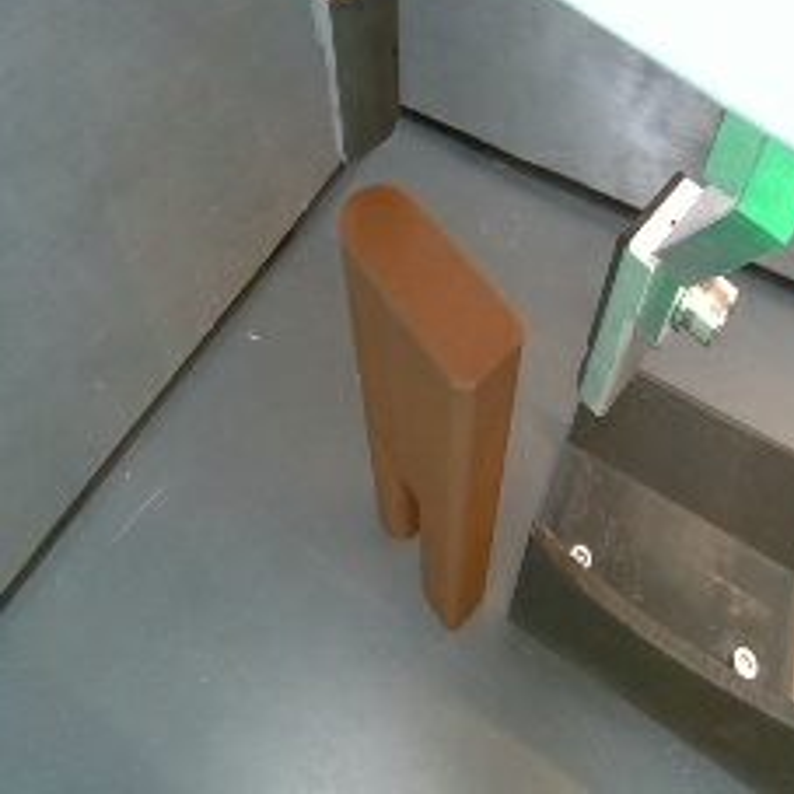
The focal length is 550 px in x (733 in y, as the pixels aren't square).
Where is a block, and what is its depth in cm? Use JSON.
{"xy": [438, 351], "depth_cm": 14.1}
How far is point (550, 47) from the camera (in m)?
0.381
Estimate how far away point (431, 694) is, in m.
0.240
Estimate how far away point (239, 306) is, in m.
0.341
